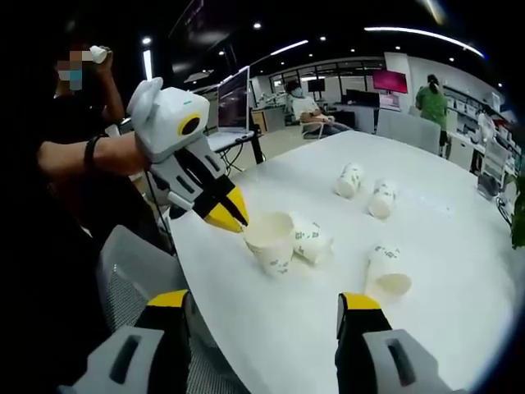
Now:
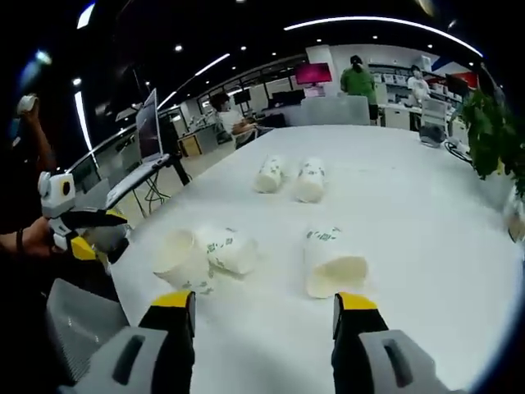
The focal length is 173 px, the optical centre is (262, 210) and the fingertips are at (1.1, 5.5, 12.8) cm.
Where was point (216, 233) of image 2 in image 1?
[304, 224]
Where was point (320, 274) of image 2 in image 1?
[379, 282]
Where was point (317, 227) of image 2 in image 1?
[384, 244]
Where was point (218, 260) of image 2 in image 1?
[300, 247]
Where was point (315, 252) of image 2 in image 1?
[379, 264]
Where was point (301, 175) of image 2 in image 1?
[377, 192]
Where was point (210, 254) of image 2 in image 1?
[296, 241]
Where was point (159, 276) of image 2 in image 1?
[251, 248]
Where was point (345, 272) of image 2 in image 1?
[395, 285]
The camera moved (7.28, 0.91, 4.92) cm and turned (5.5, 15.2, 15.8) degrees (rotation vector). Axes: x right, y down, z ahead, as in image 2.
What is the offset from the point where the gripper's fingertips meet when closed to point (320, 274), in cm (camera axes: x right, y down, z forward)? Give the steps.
Same point in image 1: (379, 282)
Lens distortion: too large to triangulate
Depth by eye ~ 17.1 cm
Right of the camera ~ 6.2 cm
Down from the camera ~ 6.9 cm
From the fingertips = (right, down, depth) - fingertips = (6.2, 6.9, 17.1) - (1.1, 5.5, 12.8) = (5.1, 1.4, 4.3) cm
Between the fingers? no
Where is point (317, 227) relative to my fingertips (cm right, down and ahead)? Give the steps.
Same point in image 1: (384, 244)
Lens distortion: too large to triangulate
Depth by eye ~ 22.0 cm
Right of the camera = (x - centre x) * depth / focal length = (317 - 262) * 22.0 / 173 = 7.0 cm
Down from the camera = (y - centre y) * depth / focal length = (227 - 210) * 22.0 / 173 = 2.2 cm
From the fingertips = (right, down, depth) - fingertips = (7.0, 2.2, 22.0) - (1.1, 5.5, 12.8) = (5.9, -3.3, 9.2) cm
Between the fingers? no
